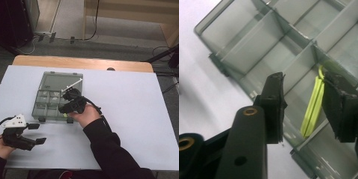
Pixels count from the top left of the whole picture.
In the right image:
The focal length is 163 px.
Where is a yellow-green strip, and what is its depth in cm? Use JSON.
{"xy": [313, 108], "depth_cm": 14.5}
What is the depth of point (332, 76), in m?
0.097
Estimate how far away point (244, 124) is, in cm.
6.4
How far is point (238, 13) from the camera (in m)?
0.199
